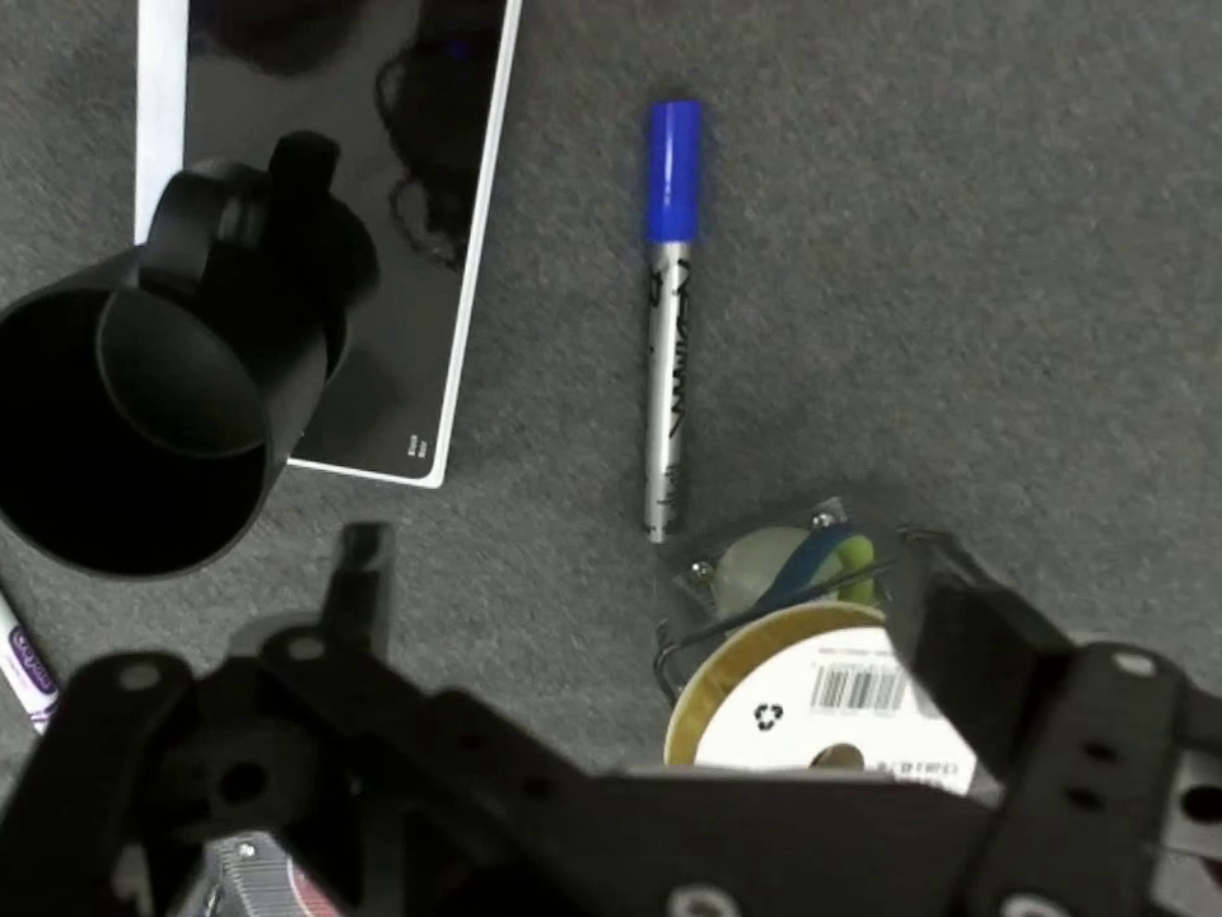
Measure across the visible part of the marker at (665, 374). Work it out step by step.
Real span ≈ 16.5 cm
Edge pixels: (660, 543), (675, 101)
Apparent span = √((675 − 660)² + (543 − 101)²) = 442 px
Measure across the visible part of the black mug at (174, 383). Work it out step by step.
Real span ≈ 15.1 cm
Edge pixels: (3, 518), (367, 233)
Apparent span = √((367 − 3)² + (518 − 233)²) = 462 px
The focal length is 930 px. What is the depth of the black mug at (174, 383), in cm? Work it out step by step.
Depth = focal length × real span ÷ apparent span = 930 × 15.1 ÷ 462 = 30.4 cm
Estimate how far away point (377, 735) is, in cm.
9.1
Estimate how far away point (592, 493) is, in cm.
38.0
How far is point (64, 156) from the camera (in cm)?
32.9
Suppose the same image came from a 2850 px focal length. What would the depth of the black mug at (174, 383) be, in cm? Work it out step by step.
Depth = focal length × real span ÷ apparent span = 2850 × 15.1 ÷ 462 = 93.1 cm
